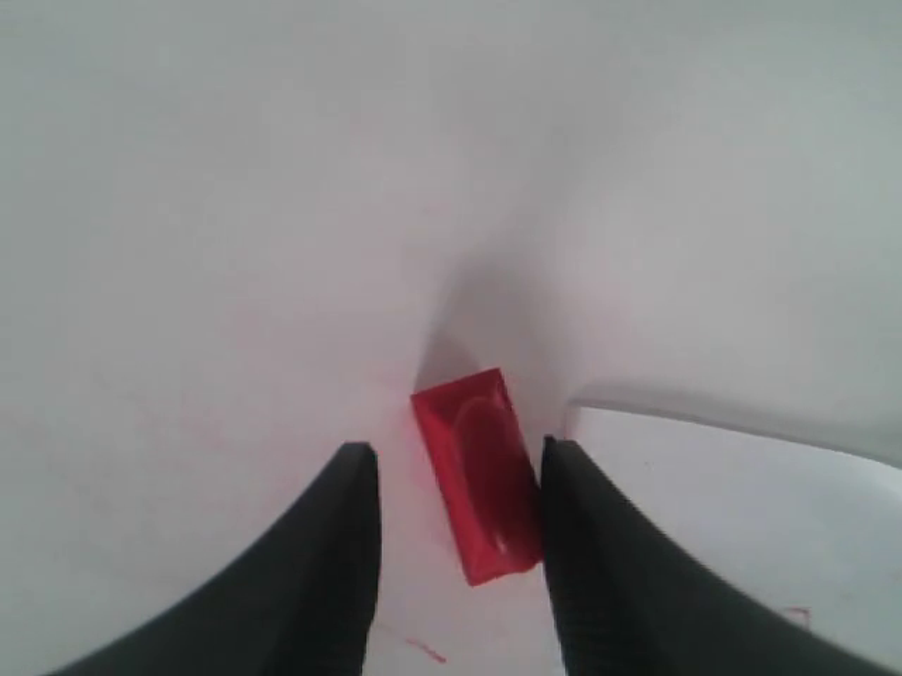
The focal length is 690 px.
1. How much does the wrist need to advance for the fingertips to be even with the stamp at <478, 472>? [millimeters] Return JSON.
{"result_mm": 12}
